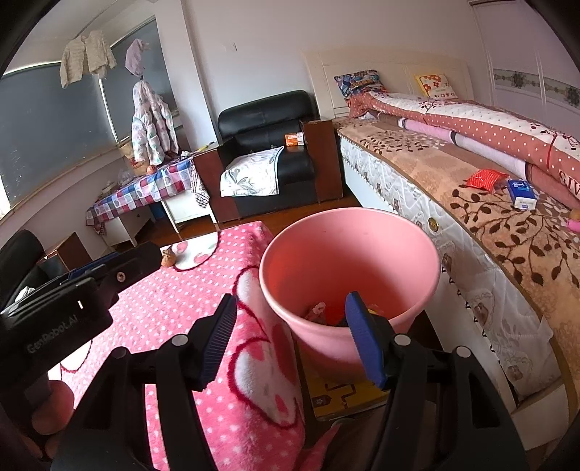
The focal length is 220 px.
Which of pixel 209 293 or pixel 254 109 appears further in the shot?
pixel 254 109

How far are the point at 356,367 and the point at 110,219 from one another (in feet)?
6.97

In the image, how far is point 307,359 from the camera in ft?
1.26

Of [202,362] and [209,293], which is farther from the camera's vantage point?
[209,293]

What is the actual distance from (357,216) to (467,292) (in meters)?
0.30

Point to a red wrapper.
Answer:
[486,179]

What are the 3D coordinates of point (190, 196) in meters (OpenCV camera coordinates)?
(-0.728, -0.305, 1.487)

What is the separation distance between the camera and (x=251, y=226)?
413mm

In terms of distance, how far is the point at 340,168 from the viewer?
140.1cm

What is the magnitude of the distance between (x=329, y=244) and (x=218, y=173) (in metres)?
1.20

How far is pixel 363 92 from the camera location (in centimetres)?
134.9

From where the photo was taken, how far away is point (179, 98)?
1538 millimetres

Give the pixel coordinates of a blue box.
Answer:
(522,194)

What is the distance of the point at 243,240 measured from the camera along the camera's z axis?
1.273 ft

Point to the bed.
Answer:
(489, 202)

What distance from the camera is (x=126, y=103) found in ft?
5.20

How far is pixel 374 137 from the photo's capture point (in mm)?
853

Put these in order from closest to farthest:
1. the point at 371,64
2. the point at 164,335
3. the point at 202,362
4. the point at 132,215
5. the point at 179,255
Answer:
1. the point at 202,362
2. the point at 164,335
3. the point at 179,255
4. the point at 371,64
5. the point at 132,215

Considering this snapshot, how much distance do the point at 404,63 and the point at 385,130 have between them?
1265 mm

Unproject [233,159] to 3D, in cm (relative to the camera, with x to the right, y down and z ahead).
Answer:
(-42.0, -58.4, 152.8)

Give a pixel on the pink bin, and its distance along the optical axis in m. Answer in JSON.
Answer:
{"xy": [349, 261], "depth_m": 0.379}
